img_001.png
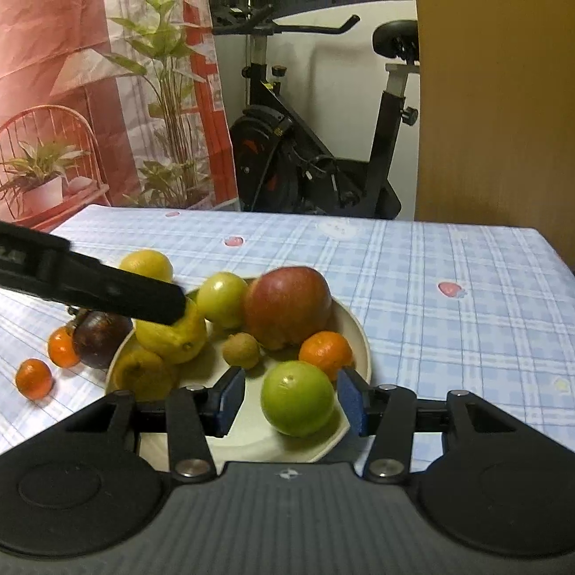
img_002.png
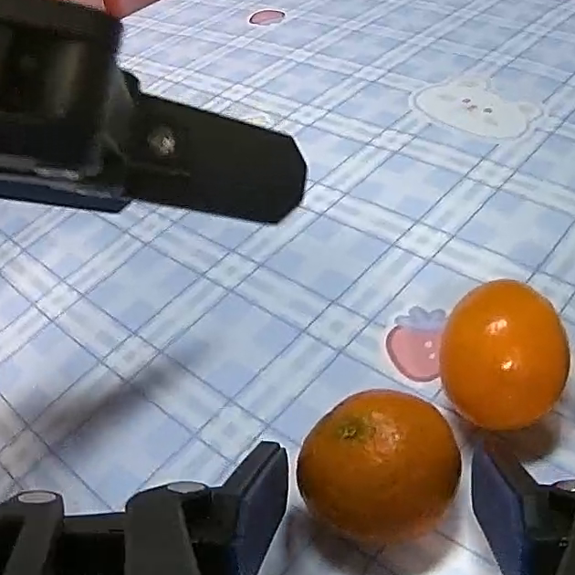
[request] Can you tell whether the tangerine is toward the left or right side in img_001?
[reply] Left.
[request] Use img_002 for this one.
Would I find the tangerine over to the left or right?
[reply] Right.
